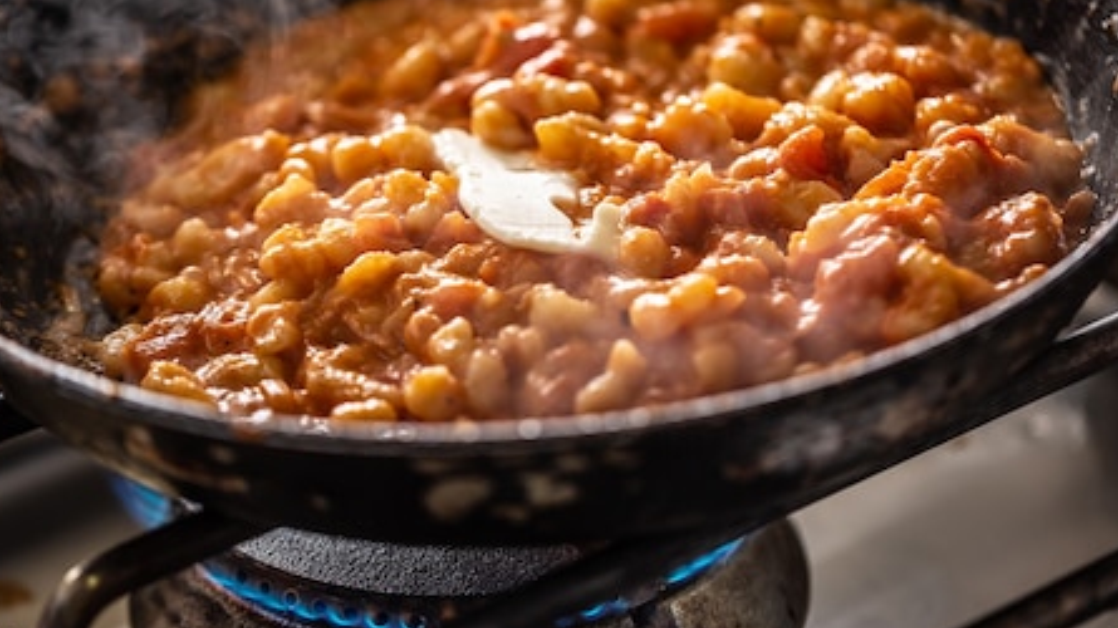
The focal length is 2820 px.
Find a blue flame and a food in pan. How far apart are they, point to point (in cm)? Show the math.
Blue flame: pixel (370, 609), depth ~ 54.5 cm
Food in pan: pixel (581, 194), depth ~ 55.7 cm
Gap across the image ~ 9.0 cm
Depth gap = 55.7 - 54.5 = 1.2 cm
Straight-line distance = sqrt(gap across the image**2 + depth gap**2) = sqrt(9.0**2 + 1.2**2) = 9.1 cm
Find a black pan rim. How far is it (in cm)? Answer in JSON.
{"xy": [541, 425], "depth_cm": 45.4}
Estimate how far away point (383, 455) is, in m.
0.454
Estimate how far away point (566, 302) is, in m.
0.514
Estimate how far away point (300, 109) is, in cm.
62.1
